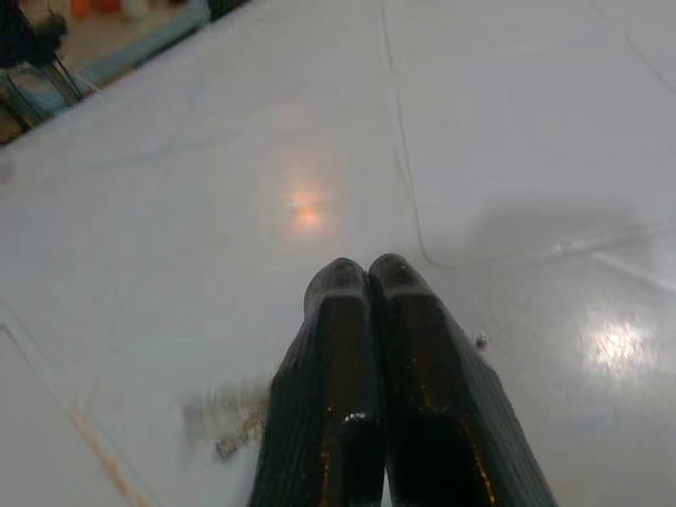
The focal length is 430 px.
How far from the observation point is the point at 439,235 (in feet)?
0.50

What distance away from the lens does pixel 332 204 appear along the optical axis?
0.17 meters

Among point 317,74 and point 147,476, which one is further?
point 317,74

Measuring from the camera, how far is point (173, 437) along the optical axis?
123 mm

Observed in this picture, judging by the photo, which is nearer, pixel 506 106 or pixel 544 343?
pixel 544 343

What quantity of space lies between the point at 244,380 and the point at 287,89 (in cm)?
16.4

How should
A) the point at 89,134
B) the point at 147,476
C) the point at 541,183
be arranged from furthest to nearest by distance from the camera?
the point at 89,134 → the point at 541,183 → the point at 147,476

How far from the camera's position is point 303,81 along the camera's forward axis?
0.23m

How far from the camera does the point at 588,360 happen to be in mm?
116

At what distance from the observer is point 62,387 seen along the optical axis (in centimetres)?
14.2

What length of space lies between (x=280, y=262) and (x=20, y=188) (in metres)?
0.15

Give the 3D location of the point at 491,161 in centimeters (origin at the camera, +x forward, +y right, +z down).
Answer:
(17.1, 6.3, -3.6)

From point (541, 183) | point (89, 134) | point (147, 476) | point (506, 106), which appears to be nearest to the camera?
point (147, 476)

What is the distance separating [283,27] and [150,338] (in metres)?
0.23

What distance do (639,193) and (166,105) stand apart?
0.763ft

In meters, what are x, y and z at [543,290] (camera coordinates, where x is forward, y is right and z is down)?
(0.132, 0.064, 0.012)

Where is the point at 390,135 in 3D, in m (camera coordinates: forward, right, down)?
(0.192, 0.025, -0.052)

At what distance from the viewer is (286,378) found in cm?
6.7

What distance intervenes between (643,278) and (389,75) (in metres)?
0.15

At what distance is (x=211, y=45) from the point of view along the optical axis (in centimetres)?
28.3

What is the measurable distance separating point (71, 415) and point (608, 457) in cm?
15.2

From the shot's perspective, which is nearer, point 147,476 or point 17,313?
point 147,476

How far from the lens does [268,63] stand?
0.835 ft
